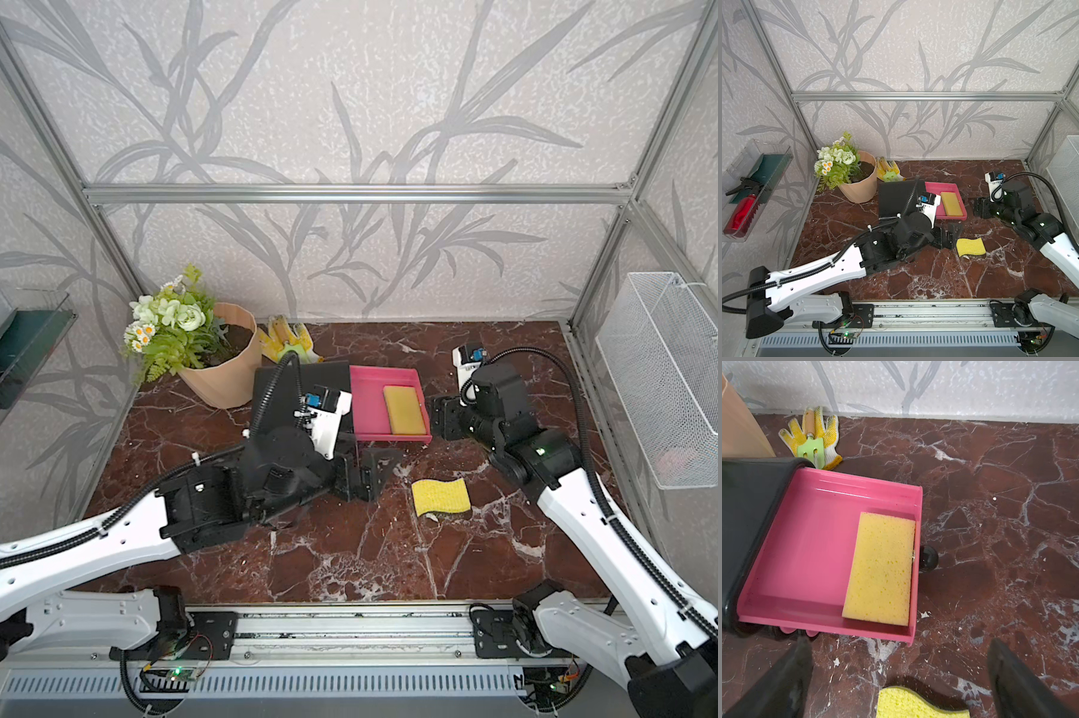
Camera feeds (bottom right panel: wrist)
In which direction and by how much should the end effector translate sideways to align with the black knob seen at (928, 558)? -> Maybe 3.5 cm right.
